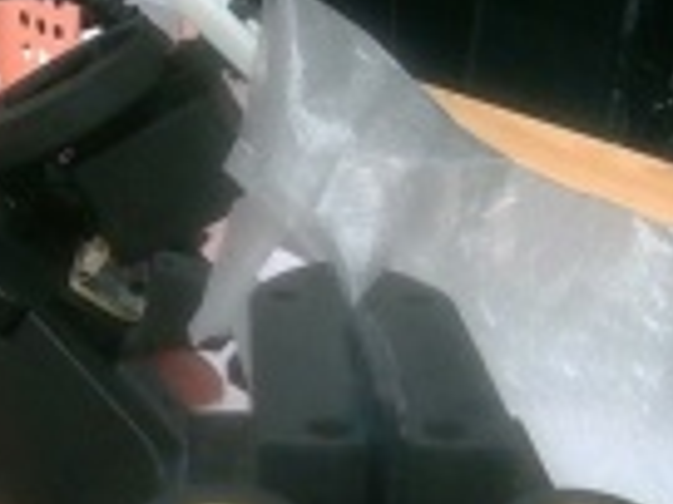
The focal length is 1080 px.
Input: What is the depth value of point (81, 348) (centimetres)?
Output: 16.4
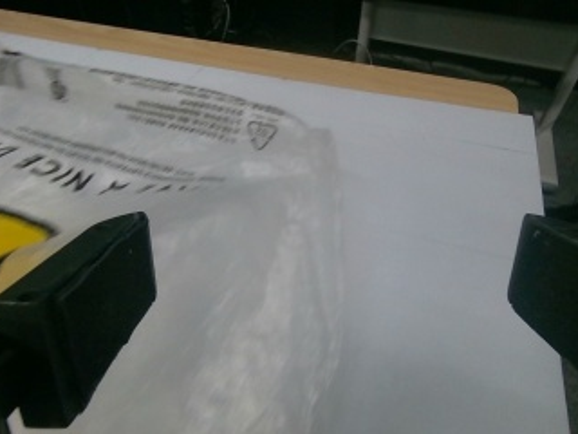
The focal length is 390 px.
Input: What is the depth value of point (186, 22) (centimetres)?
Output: 159.1
